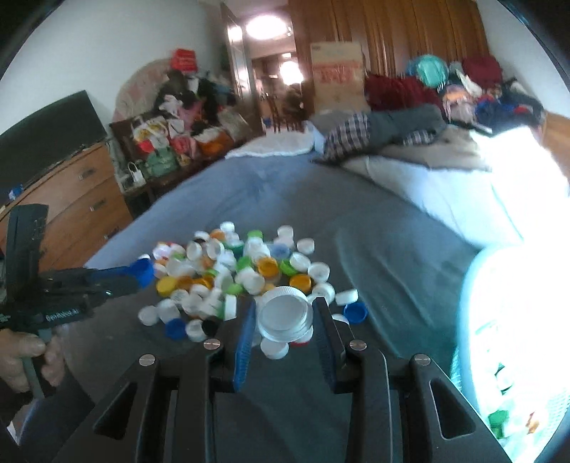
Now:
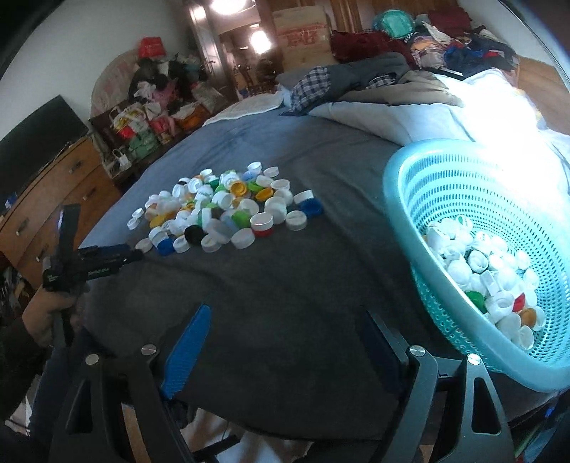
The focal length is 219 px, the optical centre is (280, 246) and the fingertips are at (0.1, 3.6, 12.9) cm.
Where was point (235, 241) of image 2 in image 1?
[266, 349]
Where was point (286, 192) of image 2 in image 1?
[328, 290]
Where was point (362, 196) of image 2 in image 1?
[409, 299]
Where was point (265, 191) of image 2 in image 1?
[302, 278]
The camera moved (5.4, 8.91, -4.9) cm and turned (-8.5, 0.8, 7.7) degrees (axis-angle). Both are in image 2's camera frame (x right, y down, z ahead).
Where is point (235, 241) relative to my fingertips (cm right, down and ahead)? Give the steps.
Same point in image 1: (266, 349)
Lens distortion: too large to triangulate
Depth ≈ 28.6 cm
Right of the camera = (x − centre x) × depth / focal length = (235 − 280) × 28.6 / 219 = -5.9 cm
Down from the camera = (y − centre y) × depth / focal length = (241 − 246) × 28.6 / 219 = -0.7 cm
Offset = (right, down, depth) − fingertips = (-5.9, -0.7, 28.6) − (0.1, 3.6, 12.9) = (-6.0, -4.3, 15.7) cm
If I closed now, would that point be between the fingertips? no
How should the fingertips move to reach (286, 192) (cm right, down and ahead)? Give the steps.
Same point in image 1: (328, 290)
Lens distortion: small
With the camera's turn undone = (328, 290) rotated by (8.5, -0.8, -7.7) degrees = (327, 251)
Disparity in y = 251 − 192 = 59 px
Pixels from centre = 251 − 246 = 5 px
Depth = (focal length × move down − pixels from centre × move ahead) / disparity = (219 × 8.91 − 5 × (-4.9)) / 59 = (1951.29 − (-24.5)) / 59 = 1975.79 / 59 = 33.5 cm
Right of the camera = (x − centre x) × depth / focal length = (286 − 280) × 33.5 / 219 = 0.9 cm
Down from the camera = (y − centre y) × depth / focal length = (192 − 246) × 33.5 / 219 = -8.3 cm
Offset = (right, down, depth) − fingertips = (0.9, -8.3, 33.5) − (0.1, 3.6, 12.9) = (0.8, -11.9, 20.6) cm
If I closed now, would that point be between the fingertips? no
